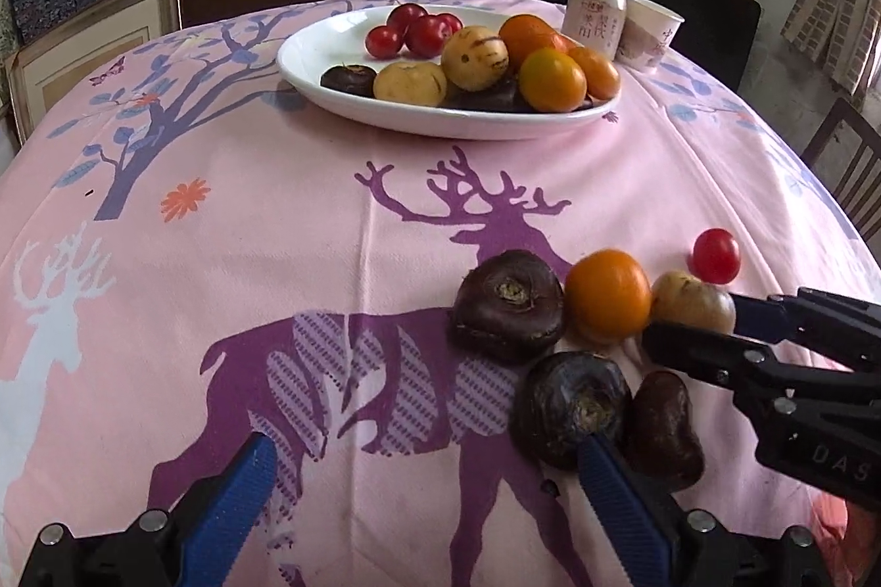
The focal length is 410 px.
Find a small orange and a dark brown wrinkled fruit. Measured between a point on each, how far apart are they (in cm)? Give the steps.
Small orange: at (605, 289), depth ≈ 13.9 cm
Dark brown wrinkled fruit: at (507, 315), depth ≈ 13.6 cm
Difference across the image ≈ 4.0 cm
Depth difference = 13.9 − 13.6 = 0.3 cm
Straight-line distance = √(difference across the image² + depth difference²) = √(4.0² + 0.3²) = 4.0 cm
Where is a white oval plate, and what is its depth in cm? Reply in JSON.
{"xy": [332, 43], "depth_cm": 27.3}
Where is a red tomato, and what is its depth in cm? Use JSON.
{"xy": [715, 253], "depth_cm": 16.8}
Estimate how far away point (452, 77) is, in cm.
20.1
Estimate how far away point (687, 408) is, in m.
0.11
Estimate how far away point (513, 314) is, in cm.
13.6
